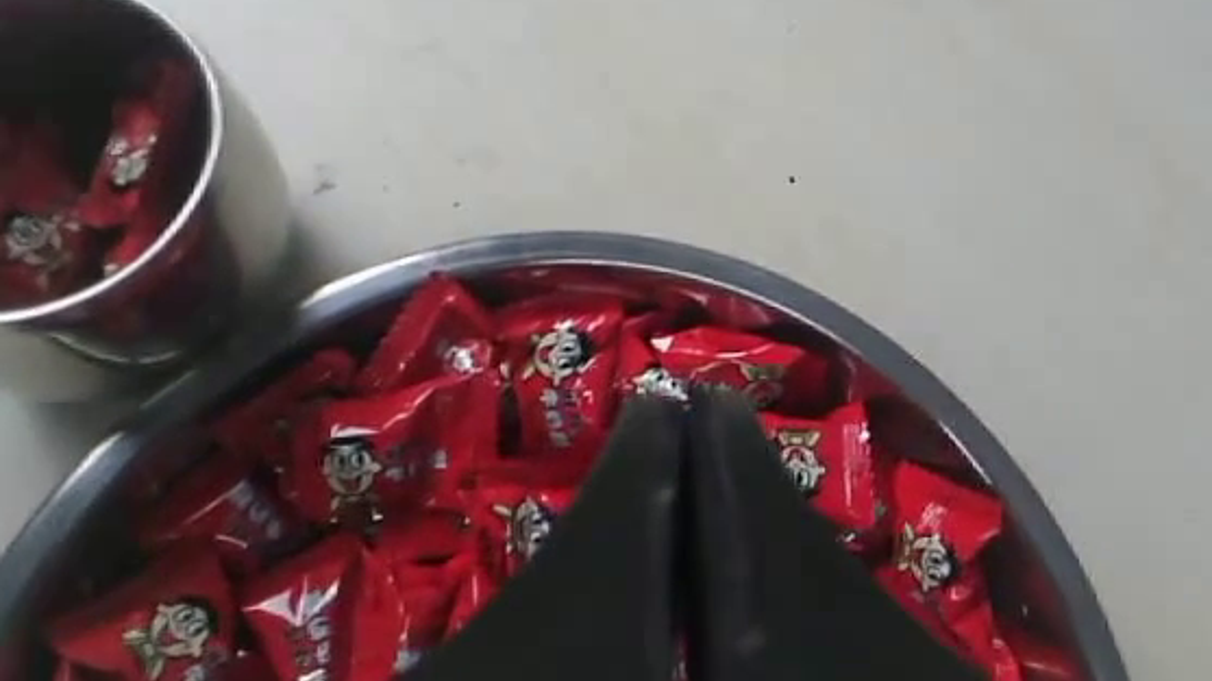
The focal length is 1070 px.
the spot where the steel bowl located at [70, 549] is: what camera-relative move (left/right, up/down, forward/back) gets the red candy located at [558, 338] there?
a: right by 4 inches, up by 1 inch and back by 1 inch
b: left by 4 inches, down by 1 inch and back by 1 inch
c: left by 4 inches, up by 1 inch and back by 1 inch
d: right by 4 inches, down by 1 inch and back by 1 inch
b
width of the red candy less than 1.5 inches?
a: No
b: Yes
b
